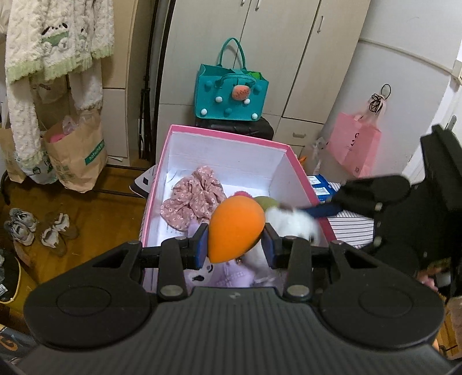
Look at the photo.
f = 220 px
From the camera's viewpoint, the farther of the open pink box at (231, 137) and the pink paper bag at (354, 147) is the pink paper bag.
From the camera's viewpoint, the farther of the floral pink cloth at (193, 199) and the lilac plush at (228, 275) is the floral pink cloth.
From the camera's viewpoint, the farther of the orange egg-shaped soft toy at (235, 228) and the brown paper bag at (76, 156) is the brown paper bag.
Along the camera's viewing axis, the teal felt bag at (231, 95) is 820mm out.
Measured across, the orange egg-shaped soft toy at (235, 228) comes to 36mm.
